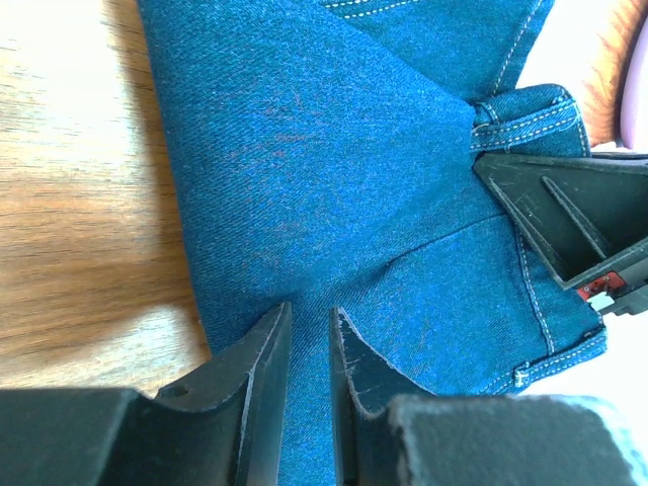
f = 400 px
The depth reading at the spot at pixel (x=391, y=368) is 3.4 inches.
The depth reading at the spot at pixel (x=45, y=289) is 4.8 inches.
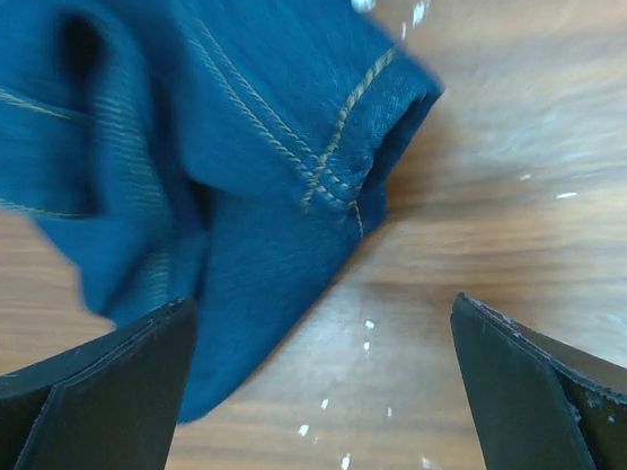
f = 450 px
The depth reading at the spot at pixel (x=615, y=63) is 6.1 inches.
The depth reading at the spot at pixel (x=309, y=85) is 4.7 inches.
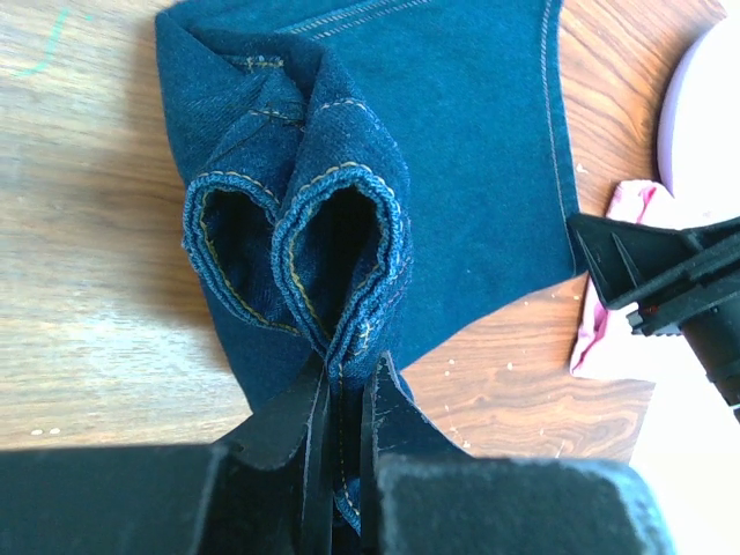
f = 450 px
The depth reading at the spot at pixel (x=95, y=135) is 7.8 inches.
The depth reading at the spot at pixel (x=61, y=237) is 7.9 inches.
